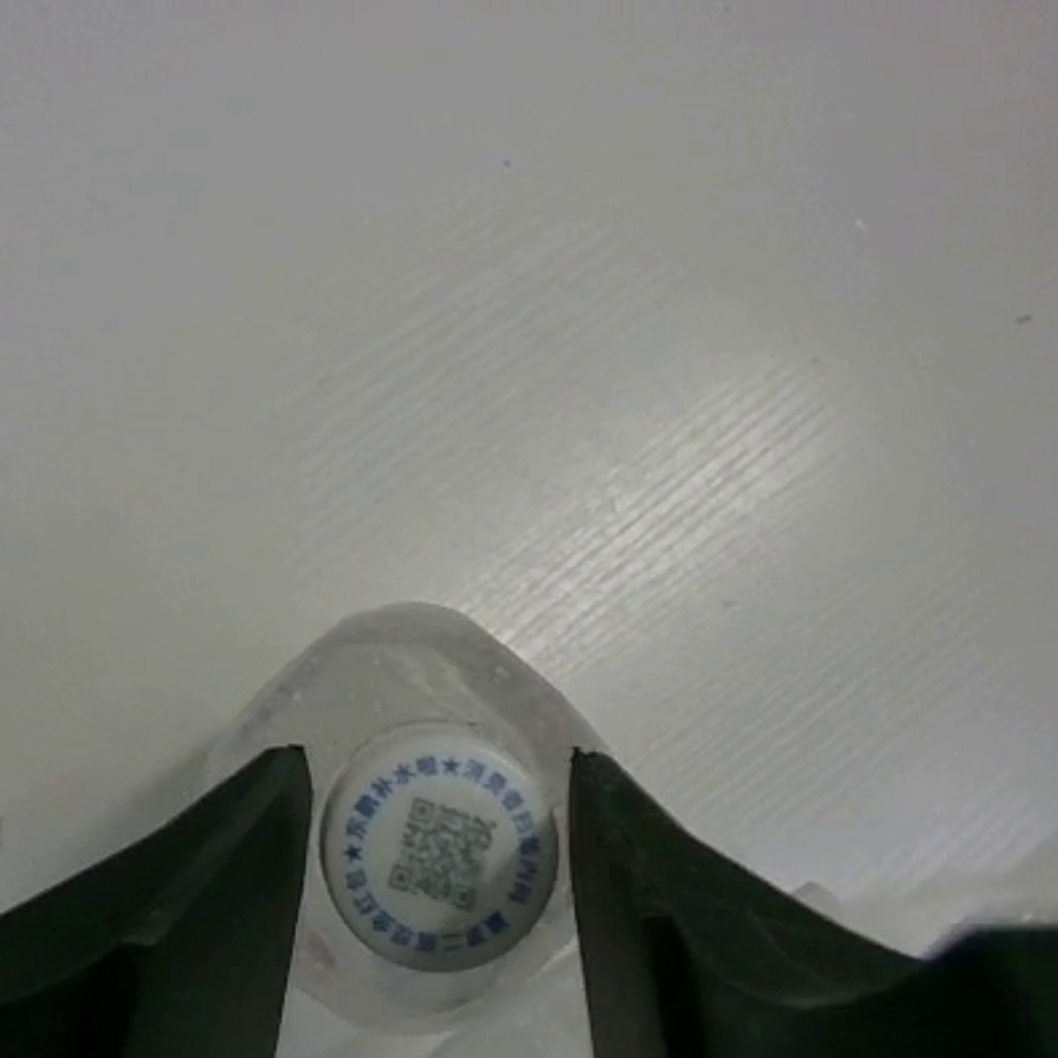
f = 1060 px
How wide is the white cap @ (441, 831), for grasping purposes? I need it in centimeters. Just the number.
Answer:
2.8
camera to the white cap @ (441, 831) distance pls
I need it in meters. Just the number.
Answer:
0.126
